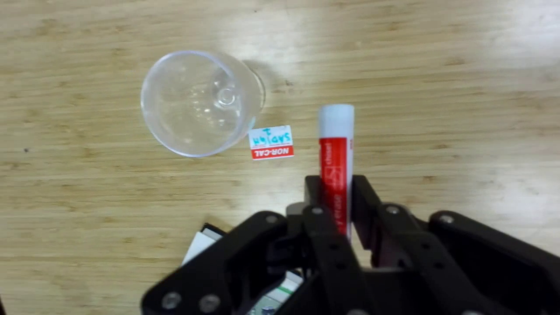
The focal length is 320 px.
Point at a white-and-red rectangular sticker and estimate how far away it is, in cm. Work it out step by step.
Position in the image: (271, 142)
Edges: (250, 145), (292, 140)
Size in the image = √((292 - 250)² + (145 - 140)²) = 42 px
Actual size ≈ 5.2 cm
Distance = focal length · actual size / size in the image = 320 · 5.2 / 42 = 39.6 cm
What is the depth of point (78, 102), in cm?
39.7
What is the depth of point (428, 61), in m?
0.334
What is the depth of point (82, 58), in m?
0.381
